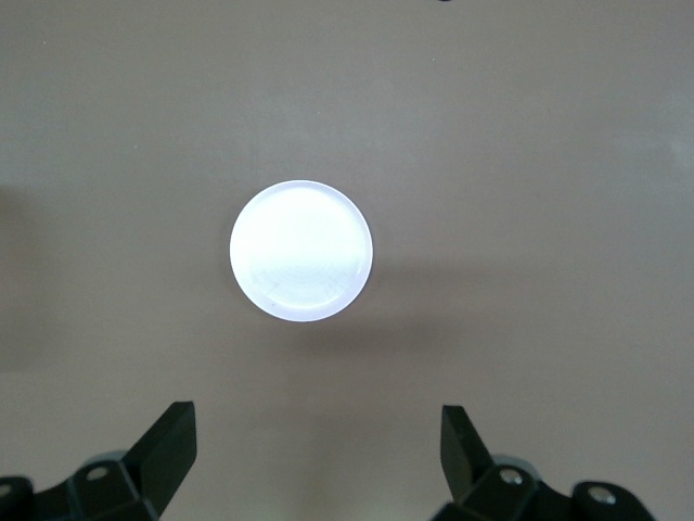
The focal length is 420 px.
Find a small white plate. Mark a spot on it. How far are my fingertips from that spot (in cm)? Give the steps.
Where the fingertips would meet: pixel (322, 415), depth ~ 16.4 cm
Small white plate: pixel (299, 244), depth ~ 55.5 cm
Forward = object depth - fingertip depth = 55.5 - 16.4 = 39.1 cm
Right of the fingertips ~ -5.5 cm
Down from the fingertips ~ -8.3 cm
Straight-line distance = sqrt(forward**2 + right**2 + down**2) = sqrt(39.1**2 + (-5.5)**2 + (-8.3)**2) = 40.3 cm
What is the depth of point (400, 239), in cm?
56.1
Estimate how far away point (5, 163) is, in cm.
53.9
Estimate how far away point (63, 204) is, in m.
0.548
